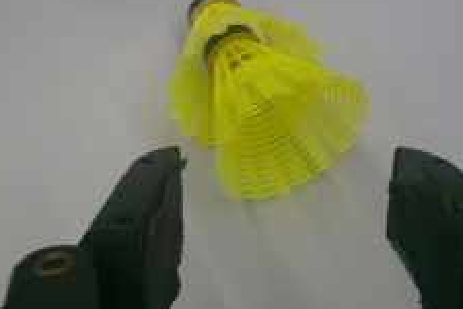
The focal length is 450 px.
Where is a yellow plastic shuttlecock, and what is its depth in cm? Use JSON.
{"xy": [262, 106], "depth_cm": 17.3}
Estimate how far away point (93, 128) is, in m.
0.201
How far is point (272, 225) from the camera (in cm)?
18.8
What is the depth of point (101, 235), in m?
0.069
